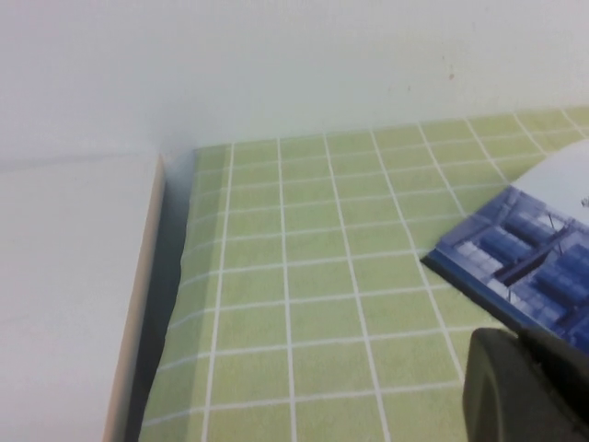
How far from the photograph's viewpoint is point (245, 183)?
0.583 m

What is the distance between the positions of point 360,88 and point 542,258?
0.323 meters

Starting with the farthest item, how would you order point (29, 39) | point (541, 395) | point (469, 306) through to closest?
point (29, 39), point (469, 306), point (541, 395)

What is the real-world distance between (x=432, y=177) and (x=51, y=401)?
0.388 meters

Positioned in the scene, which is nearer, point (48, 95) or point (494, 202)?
point (494, 202)

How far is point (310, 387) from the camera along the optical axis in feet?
1.138

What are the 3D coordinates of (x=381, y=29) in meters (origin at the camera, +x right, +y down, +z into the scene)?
(0.096, -0.212, 0.595)

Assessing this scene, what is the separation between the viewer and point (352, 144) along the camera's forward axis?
638mm

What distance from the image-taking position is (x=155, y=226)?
56.2cm

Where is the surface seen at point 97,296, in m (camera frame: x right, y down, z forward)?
(-0.156, 0.054, 0.449)

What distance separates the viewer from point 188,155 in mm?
671

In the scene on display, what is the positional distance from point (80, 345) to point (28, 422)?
0.218 ft

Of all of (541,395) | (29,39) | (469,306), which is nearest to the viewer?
(541,395)

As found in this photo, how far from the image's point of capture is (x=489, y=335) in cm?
10.5

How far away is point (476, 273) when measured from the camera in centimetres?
38.7

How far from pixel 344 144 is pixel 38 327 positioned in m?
0.375

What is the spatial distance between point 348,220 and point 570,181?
187 millimetres

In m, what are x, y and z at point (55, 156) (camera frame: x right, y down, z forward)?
(-0.278, -0.086, 0.661)

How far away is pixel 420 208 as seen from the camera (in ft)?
1.670

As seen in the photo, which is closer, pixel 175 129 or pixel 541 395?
pixel 541 395

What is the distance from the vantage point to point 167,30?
0.582 metres

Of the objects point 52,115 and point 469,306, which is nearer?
point 469,306

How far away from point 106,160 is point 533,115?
1.653ft
